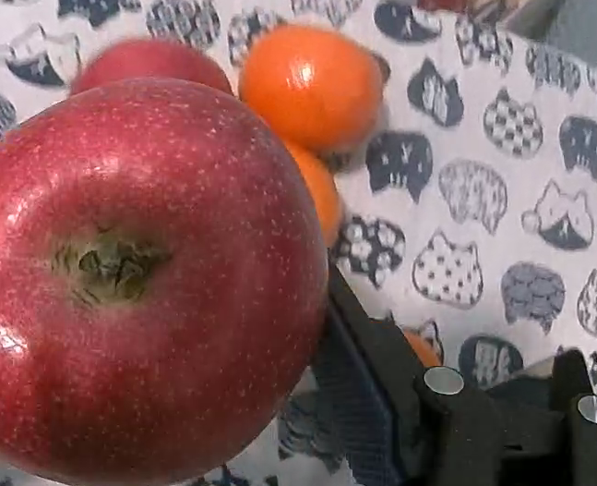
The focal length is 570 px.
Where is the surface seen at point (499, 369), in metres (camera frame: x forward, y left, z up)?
(0.272, -0.104, -0.066)

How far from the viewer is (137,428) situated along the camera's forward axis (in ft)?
0.23

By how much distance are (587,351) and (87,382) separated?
28.9cm

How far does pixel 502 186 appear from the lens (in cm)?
30.3

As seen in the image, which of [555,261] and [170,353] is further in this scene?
[555,261]

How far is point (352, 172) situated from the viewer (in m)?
0.29

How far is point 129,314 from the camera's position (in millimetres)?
68

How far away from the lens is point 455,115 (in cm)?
30.1

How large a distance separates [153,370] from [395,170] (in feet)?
0.78

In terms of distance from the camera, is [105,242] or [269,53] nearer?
[105,242]

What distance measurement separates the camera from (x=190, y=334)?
70 mm

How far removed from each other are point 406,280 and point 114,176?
0.731ft

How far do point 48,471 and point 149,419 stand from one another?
0.02 metres

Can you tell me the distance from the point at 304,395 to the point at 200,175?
0.19 meters

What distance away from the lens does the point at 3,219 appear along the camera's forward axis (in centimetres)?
6.8

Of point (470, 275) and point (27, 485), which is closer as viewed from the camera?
point (27, 485)

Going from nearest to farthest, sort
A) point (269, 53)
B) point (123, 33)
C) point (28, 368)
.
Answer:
1. point (28, 368)
2. point (269, 53)
3. point (123, 33)

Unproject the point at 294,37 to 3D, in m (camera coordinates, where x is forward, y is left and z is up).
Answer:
(0.240, -0.001, 0.089)

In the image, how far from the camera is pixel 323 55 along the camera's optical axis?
235 mm

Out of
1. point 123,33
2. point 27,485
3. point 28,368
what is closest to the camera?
point 28,368

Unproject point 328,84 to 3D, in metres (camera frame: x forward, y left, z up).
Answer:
(0.234, -0.014, 0.065)

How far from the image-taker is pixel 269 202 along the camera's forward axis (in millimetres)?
78

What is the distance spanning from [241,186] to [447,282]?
222 millimetres
